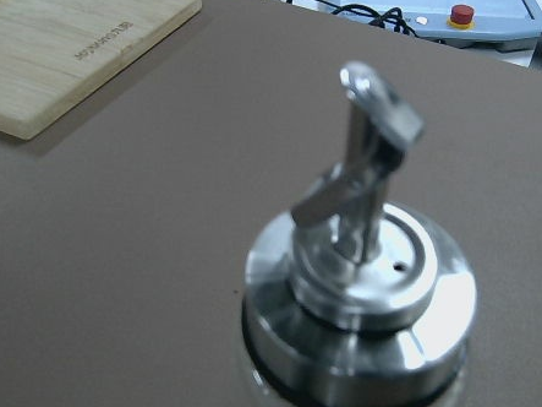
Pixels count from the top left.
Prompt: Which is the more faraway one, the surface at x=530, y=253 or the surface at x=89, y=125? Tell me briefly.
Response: The surface at x=89, y=125, by depth.

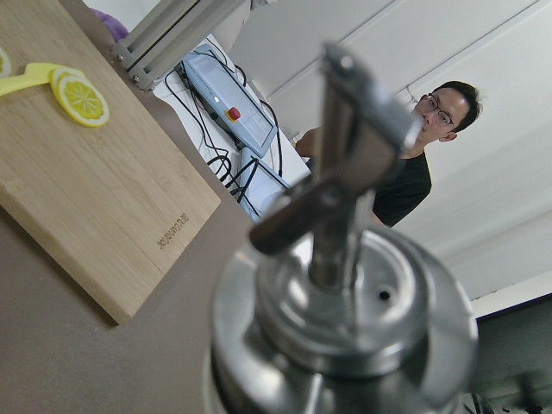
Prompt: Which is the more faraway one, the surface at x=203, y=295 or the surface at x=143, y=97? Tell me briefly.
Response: The surface at x=143, y=97, by depth.

